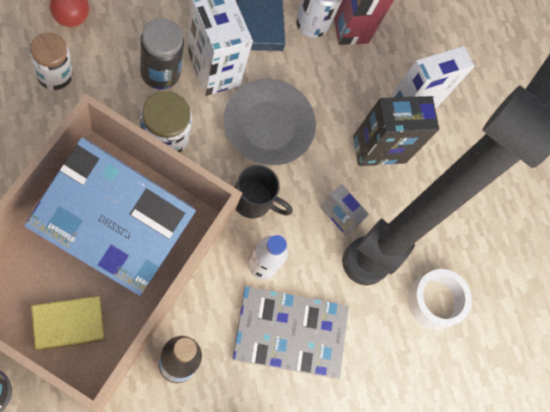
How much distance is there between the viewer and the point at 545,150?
2.618ft

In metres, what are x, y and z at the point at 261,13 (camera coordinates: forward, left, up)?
(1.403, 0.025, 0.362)

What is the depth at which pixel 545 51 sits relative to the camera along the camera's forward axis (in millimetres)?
1522

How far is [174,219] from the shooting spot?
1.152 metres

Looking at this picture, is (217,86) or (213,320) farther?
(217,86)

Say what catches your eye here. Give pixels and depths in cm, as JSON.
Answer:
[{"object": "box", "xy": [436, 75], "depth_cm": 125.8}, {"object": "mug", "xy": [259, 191], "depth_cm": 132.4}, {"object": "bottle", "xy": [180, 359], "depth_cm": 99.4}, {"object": "plate", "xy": [270, 122], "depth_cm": 136.7}]

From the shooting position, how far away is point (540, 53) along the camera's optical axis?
151.9 cm

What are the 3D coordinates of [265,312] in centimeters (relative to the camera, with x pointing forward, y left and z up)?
(125.1, 1.7, -17.8)

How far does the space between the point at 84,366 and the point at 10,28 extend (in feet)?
2.041

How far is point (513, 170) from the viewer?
1429 mm

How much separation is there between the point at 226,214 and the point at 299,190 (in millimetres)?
206

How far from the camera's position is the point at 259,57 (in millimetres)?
1408

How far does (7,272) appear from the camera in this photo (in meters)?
1.209

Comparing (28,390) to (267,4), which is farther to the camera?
(267,4)

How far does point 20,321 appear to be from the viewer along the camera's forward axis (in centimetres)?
119.0

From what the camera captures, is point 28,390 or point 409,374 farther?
point 409,374

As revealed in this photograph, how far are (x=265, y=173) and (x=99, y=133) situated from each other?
0.300 meters

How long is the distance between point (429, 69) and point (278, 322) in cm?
49.3
